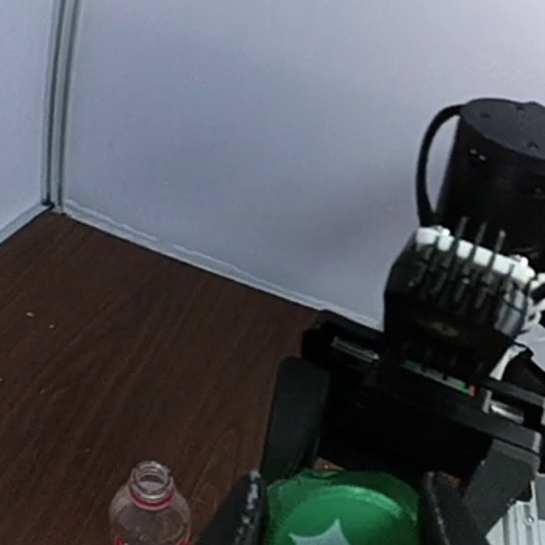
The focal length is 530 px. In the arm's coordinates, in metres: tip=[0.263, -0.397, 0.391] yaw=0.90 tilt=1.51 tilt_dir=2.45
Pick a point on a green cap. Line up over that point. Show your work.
Green cap: pixel (342, 530)
Spot straight below the gripper: (342, 499)
Gap right in the picture ≈ -0.003 m
Gap up in the picture ≈ -0.012 m
Picture right, in the arm's axes = (cos(yaw), sin(yaw)) = (cos(0.90), sin(0.90)) = (0.622, 0.783)
Picture up, in the arm's axes = (-sin(yaw), cos(yaw)) = (-0.783, 0.622)
Move = gap right × picture right + gap up × picture up = -0.003 × (0.622, 0.783) + (-0.012) × (-0.783, 0.622) = (0.008, -0.010) m
Target = tip + move = (0.263, -0.397) + (0.008, -0.010) = (0.271, -0.407) m
Length of the move = √(0.008² + (-0.010)²) = 0.013 m
Lined up already (within 0.02 m)? 0.013 < 0.02, so yes
